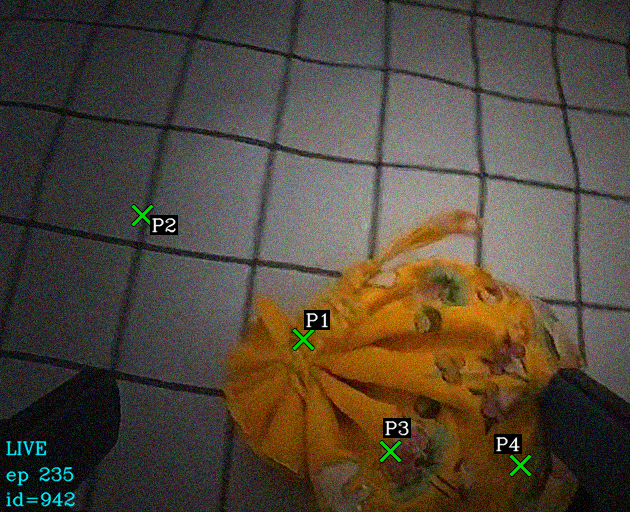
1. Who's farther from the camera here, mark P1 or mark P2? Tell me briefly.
Mark P2 is further away.
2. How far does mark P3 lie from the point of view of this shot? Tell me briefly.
Depth: 0.152 m.
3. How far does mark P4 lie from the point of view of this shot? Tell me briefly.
Looks like 0.148 m.
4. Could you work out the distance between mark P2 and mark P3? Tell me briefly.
Somewhere around 0.101 m.
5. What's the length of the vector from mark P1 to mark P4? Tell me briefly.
Estimated: 0.059 m.
